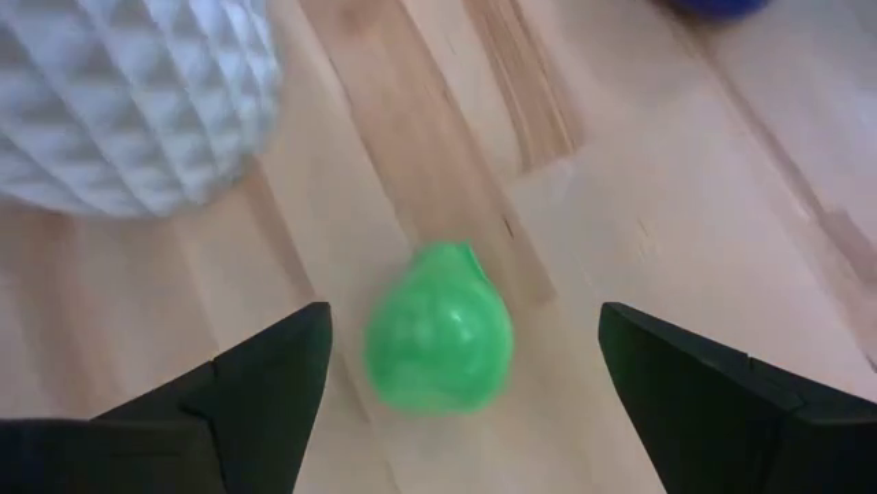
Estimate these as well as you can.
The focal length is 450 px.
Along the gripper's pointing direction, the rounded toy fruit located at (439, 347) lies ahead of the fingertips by 1.6 centimetres.
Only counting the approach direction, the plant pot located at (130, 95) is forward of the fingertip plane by 3.7 centimetres.
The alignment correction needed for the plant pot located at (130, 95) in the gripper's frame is 9.7 centimetres left and 5.1 centimetres up.
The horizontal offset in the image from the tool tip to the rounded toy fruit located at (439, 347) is 1.0 centimetres left.
